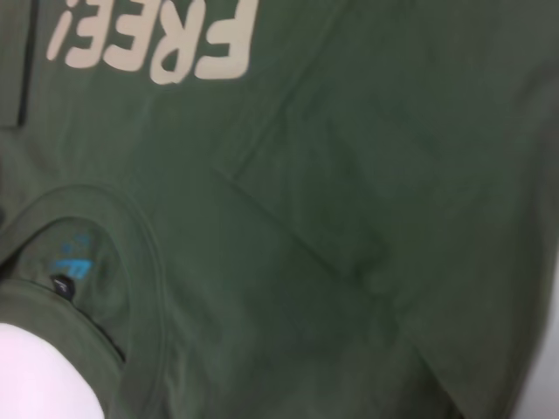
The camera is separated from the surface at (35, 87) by 14.5 inches.
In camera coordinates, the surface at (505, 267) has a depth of 7.5 inches.
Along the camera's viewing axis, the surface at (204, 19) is 11.5 inches out.
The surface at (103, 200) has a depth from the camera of 12.2 inches.
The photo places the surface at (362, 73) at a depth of 9.2 inches.
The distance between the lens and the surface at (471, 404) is 7.5 inches.
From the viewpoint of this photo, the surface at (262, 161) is 10.0 inches away.
